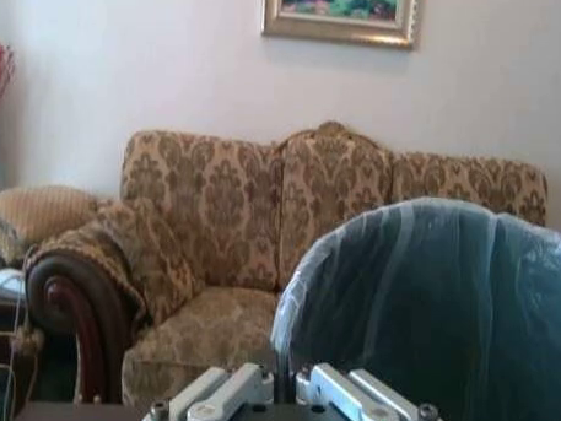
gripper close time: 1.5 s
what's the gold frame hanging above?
it's hanging on the wall above the patterned sofa.
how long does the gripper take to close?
it takes 1.5 s to close.
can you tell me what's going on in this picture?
a gripper is in front of a dark bin-like thing lined with clear plastic, with a patterned sofa against a pale wall behind it.
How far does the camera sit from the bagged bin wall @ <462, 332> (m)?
0.28 m
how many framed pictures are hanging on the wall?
just one
